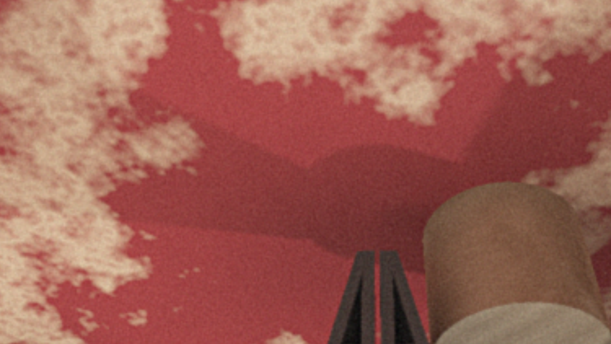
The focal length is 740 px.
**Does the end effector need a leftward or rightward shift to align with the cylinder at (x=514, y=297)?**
right

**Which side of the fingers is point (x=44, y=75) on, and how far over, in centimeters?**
left by 5.5

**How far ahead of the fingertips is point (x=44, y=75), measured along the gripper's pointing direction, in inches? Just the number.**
0.5

